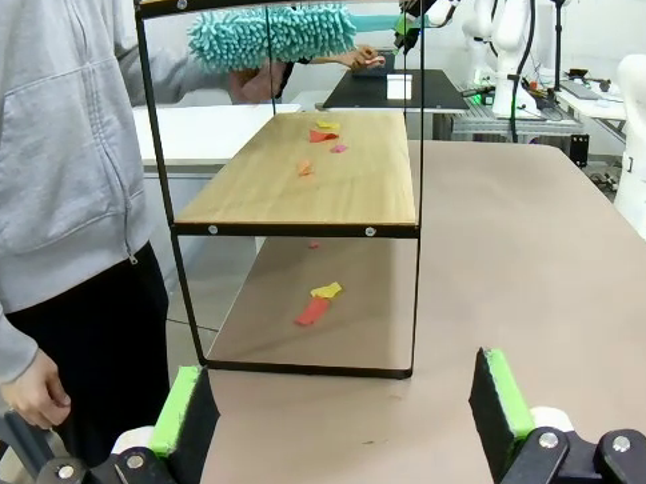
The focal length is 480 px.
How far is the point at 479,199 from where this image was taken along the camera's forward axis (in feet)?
2.610

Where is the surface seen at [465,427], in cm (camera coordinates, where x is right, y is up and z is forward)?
(12.1, -15.7, 37.6)

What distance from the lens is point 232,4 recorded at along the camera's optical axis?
0.304 meters

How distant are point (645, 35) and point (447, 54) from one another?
1.664m

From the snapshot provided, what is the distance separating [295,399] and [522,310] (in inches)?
10.95

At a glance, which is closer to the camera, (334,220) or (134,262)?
(334,220)

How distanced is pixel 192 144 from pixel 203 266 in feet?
3.820

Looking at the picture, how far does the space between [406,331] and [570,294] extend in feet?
0.717

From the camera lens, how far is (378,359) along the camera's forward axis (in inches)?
18.10

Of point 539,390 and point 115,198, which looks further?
point 115,198

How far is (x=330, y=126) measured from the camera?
0.621 meters

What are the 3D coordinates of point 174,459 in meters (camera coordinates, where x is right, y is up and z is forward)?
(-0.035, -0.052, 0.103)

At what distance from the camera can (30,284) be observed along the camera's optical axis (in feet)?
1.638

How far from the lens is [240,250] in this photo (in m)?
2.373

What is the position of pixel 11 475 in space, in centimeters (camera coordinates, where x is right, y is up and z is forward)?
(-93.2, -70.4, 111.5)

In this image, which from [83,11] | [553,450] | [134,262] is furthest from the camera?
[134,262]

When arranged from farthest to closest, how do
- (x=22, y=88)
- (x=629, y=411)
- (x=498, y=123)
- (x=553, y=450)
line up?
(x=498, y=123), (x=22, y=88), (x=629, y=411), (x=553, y=450)

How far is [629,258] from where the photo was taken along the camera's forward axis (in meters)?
0.597

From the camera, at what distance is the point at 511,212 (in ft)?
2.452

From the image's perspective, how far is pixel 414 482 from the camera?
0.330 metres

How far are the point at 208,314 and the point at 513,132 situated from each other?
1492 millimetres

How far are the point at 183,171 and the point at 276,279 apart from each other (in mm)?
586
